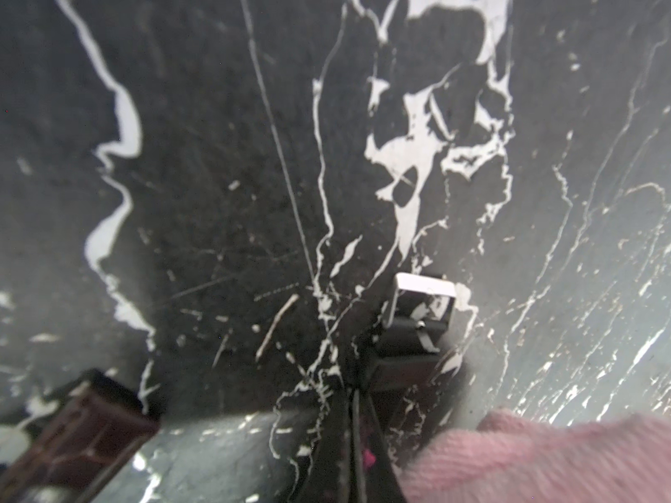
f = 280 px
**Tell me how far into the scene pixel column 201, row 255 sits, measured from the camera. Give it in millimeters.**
The camera is 64 millimeters from pixel column 201, row 255.

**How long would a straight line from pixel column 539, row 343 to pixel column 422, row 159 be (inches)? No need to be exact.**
Straight line: 4 inches.

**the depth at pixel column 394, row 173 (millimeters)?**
Looks like 70 millimeters.

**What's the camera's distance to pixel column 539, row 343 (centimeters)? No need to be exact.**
Pixel column 539, row 343 sits about 12 centimeters away.

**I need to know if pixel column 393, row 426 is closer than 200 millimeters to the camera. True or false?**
True.

